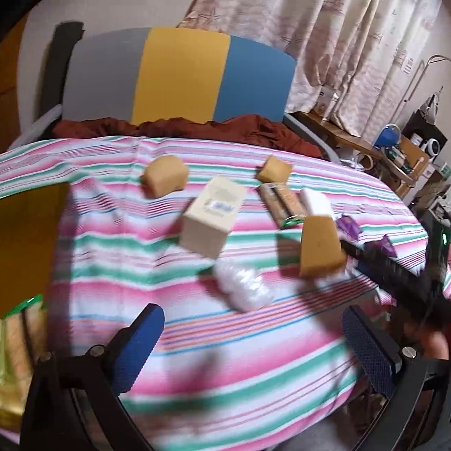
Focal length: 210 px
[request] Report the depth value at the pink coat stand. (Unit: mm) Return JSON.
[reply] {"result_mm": null}
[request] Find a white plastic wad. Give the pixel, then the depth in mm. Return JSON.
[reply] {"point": [244, 284], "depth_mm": 204}
